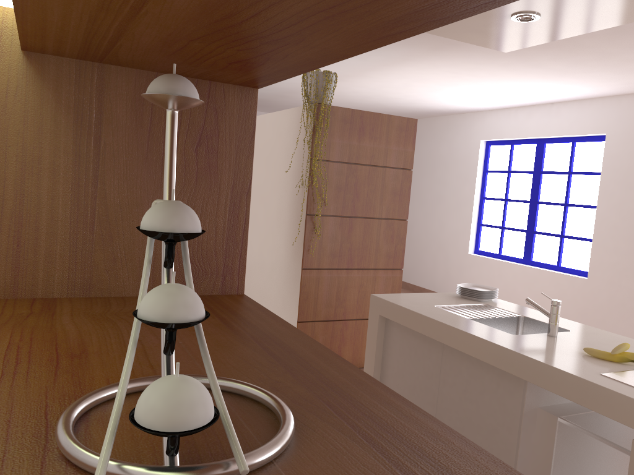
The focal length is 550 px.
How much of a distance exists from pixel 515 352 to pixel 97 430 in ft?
7.26

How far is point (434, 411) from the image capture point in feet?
9.18

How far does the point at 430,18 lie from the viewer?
0.36 m

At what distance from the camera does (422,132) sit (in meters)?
7.90

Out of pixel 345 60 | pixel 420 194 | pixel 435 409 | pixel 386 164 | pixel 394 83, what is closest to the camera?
pixel 435 409

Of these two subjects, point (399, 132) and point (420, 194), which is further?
point (420, 194)

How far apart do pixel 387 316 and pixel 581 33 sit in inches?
74.2

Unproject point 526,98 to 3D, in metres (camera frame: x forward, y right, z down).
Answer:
(5.75, 2.20, -1.46)

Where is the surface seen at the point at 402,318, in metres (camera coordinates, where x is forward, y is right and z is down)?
(2.99, 0.47, 0.44)

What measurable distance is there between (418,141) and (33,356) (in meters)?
7.87

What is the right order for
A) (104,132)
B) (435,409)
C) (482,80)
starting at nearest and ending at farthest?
(104,132) → (435,409) → (482,80)

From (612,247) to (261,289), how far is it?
3348 millimetres

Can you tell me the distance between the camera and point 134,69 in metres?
0.63

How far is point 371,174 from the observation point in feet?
13.7

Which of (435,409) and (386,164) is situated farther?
(386,164)

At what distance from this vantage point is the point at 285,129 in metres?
4.39

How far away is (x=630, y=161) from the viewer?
201 inches

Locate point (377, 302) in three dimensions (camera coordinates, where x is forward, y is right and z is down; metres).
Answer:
(3.21, 0.35, 0.38)

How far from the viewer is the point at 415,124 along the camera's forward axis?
4.31 m

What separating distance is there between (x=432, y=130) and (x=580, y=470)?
6.08 metres

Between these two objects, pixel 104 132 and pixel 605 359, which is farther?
pixel 605 359

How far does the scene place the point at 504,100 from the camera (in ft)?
19.6

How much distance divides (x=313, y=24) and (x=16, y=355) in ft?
1.11
